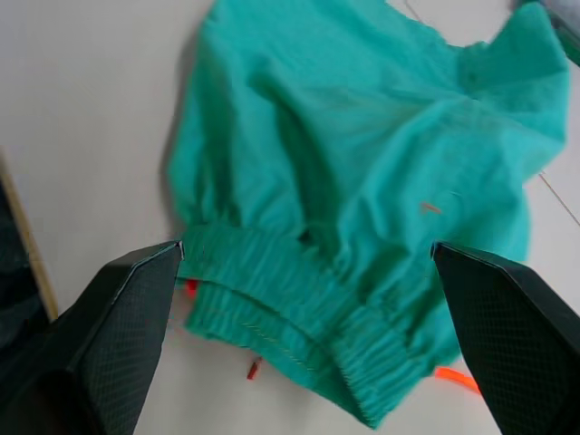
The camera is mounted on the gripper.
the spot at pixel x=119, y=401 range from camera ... 64 mm
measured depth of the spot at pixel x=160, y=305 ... 87 mm
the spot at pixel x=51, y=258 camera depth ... 150 mm
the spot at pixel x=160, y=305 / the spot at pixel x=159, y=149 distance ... 119 mm
